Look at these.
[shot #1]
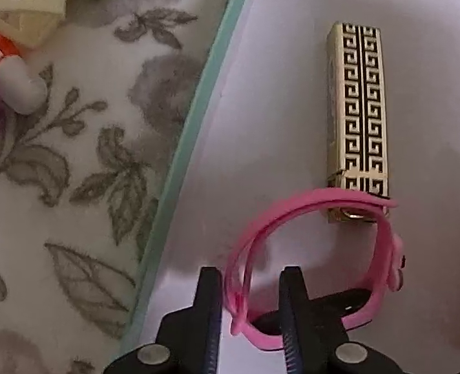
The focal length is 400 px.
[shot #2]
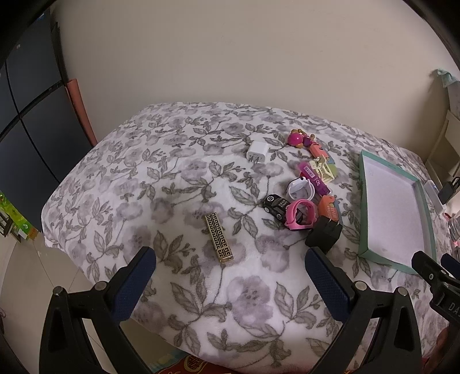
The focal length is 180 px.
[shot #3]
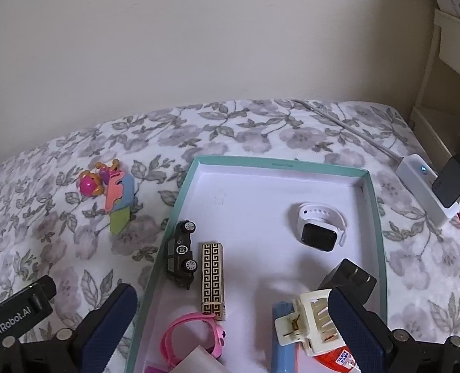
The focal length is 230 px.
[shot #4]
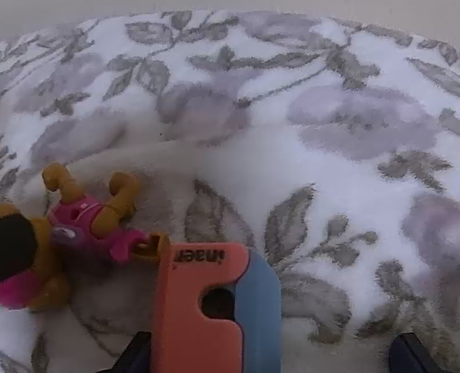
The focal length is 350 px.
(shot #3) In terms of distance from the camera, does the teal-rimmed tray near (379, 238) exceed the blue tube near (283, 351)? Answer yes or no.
Yes
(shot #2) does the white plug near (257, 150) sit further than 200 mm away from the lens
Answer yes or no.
Yes
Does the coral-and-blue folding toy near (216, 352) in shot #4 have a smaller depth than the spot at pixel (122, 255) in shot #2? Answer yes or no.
Yes
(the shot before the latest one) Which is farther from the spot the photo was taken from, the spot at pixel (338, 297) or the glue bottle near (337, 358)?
The glue bottle near (337, 358)
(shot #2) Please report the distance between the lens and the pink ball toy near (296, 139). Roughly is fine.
Approximately 393 mm
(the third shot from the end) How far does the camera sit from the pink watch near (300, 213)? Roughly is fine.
Approximately 271 mm
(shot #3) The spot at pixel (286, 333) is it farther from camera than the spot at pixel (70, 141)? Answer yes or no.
No
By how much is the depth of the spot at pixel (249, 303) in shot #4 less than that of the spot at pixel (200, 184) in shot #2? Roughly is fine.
250 mm
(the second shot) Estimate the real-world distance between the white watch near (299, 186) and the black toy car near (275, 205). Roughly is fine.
Approximately 70 mm
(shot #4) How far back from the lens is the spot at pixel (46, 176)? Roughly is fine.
Approximately 140 mm
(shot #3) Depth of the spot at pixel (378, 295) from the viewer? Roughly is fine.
Approximately 176 mm
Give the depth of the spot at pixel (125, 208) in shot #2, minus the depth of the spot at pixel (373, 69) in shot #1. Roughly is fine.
177 mm
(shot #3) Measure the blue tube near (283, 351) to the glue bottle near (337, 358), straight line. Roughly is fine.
Approximately 56 mm
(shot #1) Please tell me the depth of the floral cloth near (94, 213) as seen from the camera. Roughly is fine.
Approximately 153 mm
